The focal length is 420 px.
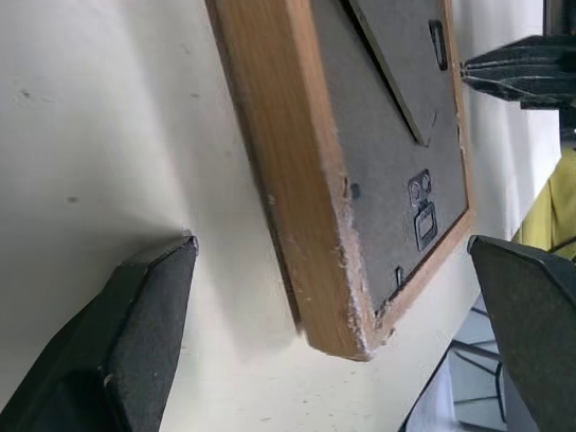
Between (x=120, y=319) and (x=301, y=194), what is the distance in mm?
56

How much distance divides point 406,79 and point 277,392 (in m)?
0.11

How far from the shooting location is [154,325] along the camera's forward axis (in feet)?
0.25

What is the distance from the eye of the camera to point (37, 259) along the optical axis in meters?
0.08

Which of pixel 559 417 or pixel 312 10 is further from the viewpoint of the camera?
pixel 312 10

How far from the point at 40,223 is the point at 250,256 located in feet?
0.18

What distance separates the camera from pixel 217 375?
0.11 metres

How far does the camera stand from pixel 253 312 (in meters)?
0.12

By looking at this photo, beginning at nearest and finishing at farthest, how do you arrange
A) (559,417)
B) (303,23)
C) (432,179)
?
(559,417), (303,23), (432,179)

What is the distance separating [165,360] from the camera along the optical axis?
8.0 cm

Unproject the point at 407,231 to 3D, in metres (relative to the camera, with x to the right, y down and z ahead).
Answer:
(0.040, 0.005, 0.140)

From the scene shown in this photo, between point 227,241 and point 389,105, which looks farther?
point 389,105

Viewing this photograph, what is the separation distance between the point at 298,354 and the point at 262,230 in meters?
0.04

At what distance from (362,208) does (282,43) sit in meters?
0.05

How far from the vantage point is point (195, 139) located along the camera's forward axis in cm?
10.1

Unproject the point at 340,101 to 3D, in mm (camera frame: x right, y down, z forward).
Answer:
(13, -29, 107)

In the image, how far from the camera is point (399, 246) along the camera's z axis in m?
0.14

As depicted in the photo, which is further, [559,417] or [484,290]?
[484,290]

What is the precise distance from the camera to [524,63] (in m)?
0.20

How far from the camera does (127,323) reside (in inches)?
2.58

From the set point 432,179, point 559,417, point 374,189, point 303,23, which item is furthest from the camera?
point 432,179

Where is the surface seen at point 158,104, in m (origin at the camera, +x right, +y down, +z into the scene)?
(-0.029, -0.025, 0.094)

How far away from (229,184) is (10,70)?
0.169 feet
